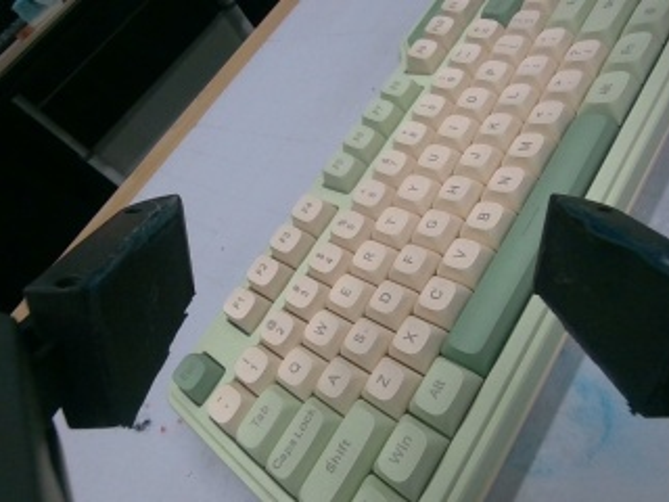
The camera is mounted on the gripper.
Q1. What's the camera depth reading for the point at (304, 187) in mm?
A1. 303

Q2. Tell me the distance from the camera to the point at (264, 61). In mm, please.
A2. 450

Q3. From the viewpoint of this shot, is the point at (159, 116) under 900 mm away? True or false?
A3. False

